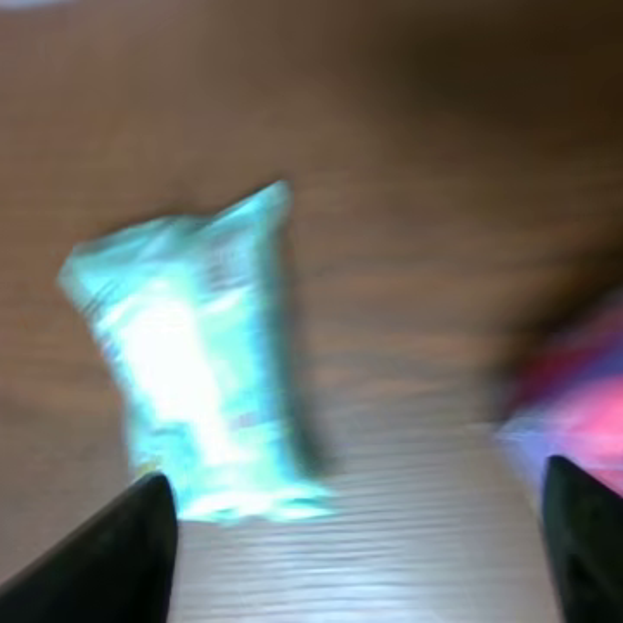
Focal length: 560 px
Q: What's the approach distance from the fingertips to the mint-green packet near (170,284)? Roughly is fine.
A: approx. 12 centimeters
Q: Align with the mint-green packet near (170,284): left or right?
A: left
